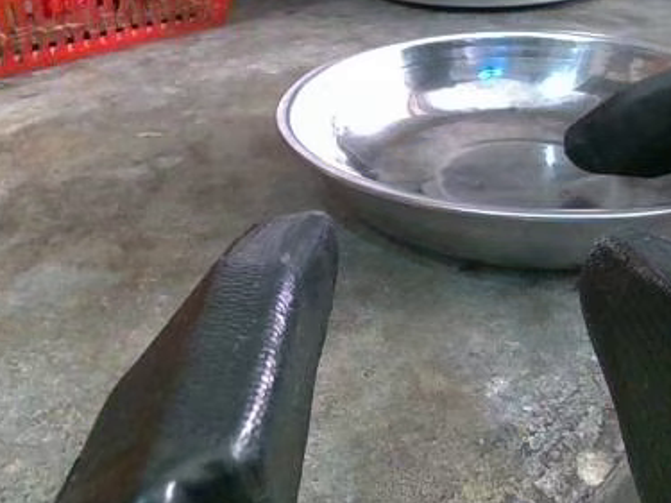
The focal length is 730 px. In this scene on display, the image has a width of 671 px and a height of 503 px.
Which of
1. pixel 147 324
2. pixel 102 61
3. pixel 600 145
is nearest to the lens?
pixel 147 324

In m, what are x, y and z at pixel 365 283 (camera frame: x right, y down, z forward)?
(0.009, 0.009, 0.204)

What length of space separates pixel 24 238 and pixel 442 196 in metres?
0.135

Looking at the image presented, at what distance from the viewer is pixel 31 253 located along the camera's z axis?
0.234 meters

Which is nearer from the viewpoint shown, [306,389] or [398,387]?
[306,389]

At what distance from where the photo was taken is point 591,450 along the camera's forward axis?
149 mm

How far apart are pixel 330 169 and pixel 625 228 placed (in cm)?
7.9

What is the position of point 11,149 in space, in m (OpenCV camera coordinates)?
(-0.131, -0.042, 0.307)

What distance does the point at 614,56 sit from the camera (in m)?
0.271

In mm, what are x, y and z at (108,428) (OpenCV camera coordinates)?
(-19, 15, 66)

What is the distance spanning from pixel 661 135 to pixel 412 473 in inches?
5.09

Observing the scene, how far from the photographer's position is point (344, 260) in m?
0.216

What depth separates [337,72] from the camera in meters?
0.263

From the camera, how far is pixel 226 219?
0.242 metres

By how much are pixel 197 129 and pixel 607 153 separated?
171 millimetres

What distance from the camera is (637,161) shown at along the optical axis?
0.221 meters

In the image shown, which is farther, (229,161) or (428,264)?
(229,161)

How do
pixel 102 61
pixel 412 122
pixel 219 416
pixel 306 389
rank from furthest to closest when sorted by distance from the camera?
pixel 102 61, pixel 412 122, pixel 306 389, pixel 219 416

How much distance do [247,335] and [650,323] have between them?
1.70 inches

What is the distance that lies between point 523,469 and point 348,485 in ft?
0.114

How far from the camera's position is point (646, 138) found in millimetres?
213

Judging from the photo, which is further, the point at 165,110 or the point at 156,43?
the point at 156,43

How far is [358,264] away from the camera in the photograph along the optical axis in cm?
21.3
